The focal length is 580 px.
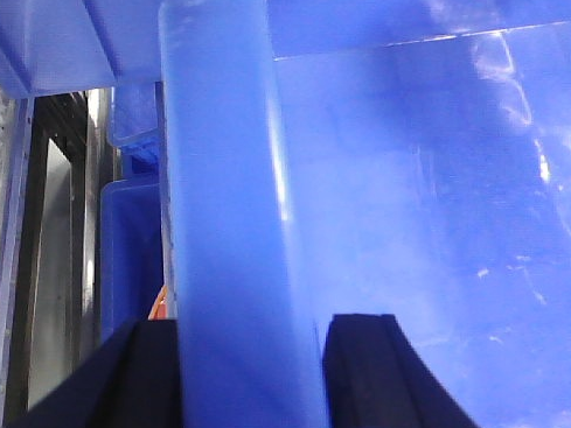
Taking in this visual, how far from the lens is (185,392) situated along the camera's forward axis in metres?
0.086

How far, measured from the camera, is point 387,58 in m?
0.308

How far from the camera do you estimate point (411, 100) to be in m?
0.301

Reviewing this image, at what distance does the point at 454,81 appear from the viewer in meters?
0.306

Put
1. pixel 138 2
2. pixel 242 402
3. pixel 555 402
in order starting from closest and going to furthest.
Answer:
pixel 242 402 < pixel 555 402 < pixel 138 2

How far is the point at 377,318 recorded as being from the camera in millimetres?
102

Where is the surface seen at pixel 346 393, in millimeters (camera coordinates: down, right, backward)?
(26, 9, -87)

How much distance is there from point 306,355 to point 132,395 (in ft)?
0.089

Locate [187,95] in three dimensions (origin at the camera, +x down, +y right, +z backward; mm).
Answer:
(-20, -17, -97)

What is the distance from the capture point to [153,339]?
99 millimetres

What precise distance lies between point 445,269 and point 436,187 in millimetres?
41

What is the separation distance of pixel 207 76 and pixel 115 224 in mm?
710

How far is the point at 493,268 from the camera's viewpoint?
27.6 centimetres

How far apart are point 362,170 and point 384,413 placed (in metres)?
0.214

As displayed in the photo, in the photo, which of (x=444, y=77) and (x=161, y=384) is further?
(x=444, y=77)

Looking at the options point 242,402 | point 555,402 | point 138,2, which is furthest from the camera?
point 138,2

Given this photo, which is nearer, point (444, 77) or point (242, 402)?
point (242, 402)

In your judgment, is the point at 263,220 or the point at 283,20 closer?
the point at 263,220

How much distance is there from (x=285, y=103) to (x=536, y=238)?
0.455ft

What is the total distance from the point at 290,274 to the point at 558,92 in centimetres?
26.8

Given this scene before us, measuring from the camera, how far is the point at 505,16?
306mm

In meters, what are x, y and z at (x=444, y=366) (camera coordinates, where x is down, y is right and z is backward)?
(0.066, 0.069, -0.261)

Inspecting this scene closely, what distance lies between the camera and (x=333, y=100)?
30.1 centimetres
